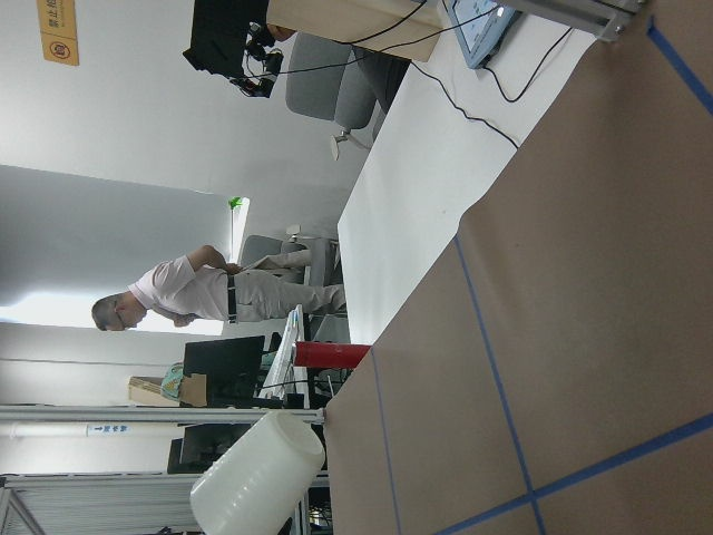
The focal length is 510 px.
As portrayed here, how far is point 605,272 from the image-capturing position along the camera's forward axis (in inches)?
21.12

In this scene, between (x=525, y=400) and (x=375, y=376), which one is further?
(x=375, y=376)

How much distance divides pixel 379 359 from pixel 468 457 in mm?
379

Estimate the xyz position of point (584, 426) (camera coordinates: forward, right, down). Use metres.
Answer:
(0.545, 0.240, 0.170)

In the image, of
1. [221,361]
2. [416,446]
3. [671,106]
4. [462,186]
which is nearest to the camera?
[671,106]

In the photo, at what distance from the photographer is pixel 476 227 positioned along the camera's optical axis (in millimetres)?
777

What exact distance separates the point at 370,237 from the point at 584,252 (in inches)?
38.51

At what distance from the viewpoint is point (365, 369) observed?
1161mm

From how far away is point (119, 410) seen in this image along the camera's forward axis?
1257mm

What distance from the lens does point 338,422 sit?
131.2 cm

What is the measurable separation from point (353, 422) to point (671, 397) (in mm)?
844

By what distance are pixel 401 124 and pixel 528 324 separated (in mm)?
863

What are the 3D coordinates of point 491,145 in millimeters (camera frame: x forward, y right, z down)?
(955, 248, -223)

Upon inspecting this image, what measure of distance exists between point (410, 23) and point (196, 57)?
497 mm

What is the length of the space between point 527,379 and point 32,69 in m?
2.852

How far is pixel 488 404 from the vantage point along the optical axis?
0.711 meters

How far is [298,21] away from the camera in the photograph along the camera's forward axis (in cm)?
114.7

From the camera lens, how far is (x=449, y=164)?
110.3 cm

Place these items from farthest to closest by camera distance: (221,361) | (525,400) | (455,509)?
(221,361) > (455,509) > (525,400)

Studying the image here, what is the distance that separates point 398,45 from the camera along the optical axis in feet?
3.984

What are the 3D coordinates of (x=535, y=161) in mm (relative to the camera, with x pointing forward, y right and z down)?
(662, 228, -135)

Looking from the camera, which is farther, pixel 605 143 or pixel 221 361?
pixel 221 361
